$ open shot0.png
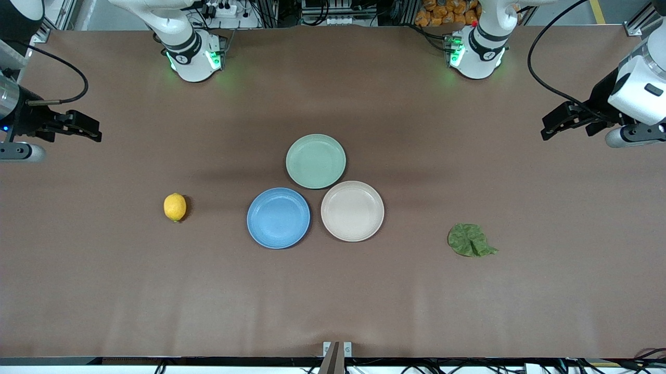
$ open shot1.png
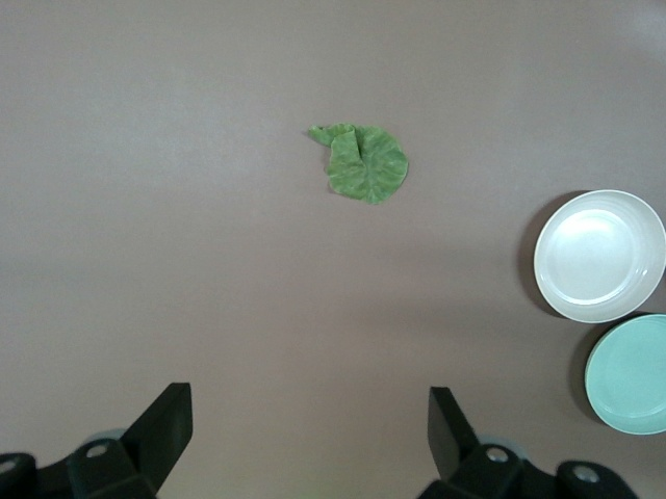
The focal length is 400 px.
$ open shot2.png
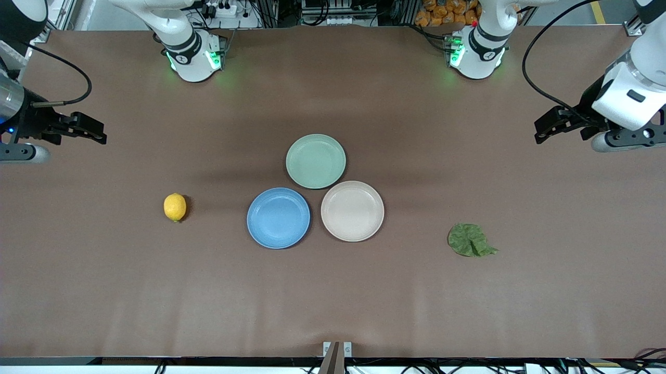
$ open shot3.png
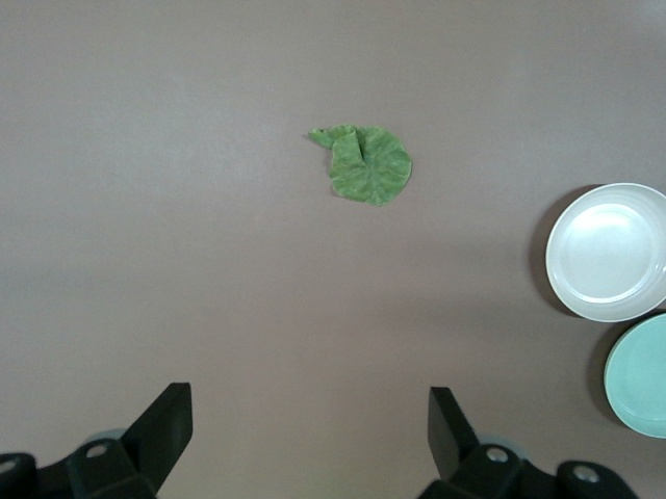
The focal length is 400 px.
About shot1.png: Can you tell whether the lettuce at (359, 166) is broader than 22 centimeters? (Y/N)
N
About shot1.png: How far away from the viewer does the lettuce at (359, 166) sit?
Roughly 57.3 centimeters.
